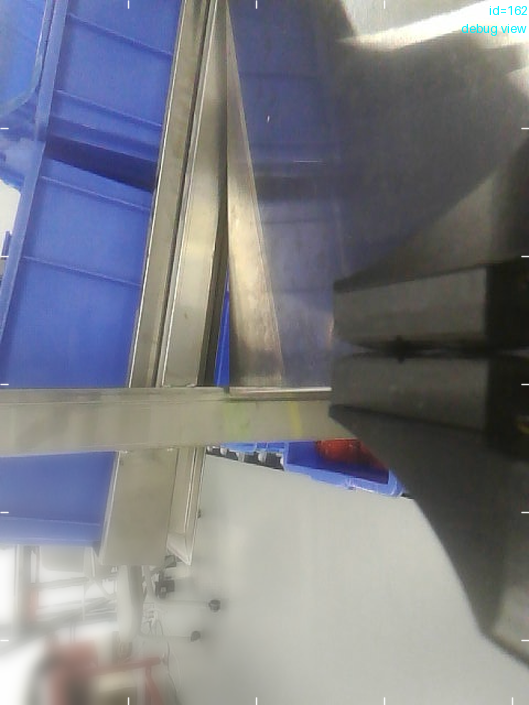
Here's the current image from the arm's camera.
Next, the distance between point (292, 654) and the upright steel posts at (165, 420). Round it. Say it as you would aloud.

One hundred eighty-two centimetres.

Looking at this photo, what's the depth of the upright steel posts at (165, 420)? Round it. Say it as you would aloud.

Fifty-seven centimetres.

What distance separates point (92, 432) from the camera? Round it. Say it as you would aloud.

Fifty-four centimetres.

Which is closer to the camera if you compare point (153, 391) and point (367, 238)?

Point (367, 238).

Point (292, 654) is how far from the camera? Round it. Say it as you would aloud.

Two hundred five centimetres.

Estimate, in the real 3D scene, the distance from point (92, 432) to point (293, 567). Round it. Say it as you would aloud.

One hundred seventy-one centimetres.

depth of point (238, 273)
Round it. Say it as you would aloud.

Fifty-seven centimetres.

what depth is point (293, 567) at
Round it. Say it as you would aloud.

Two hundred seven centimetres.

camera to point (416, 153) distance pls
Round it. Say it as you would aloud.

Thirty-one centimetres.

